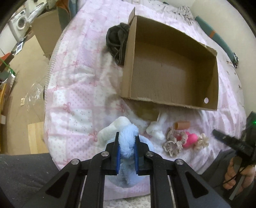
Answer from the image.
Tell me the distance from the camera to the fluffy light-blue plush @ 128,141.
10.2 cm
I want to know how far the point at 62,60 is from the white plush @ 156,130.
33.4 cm
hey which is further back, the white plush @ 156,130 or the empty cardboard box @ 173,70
the empty cardboard box
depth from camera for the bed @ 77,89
20.8 cm
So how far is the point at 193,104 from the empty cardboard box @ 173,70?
13.6 cm
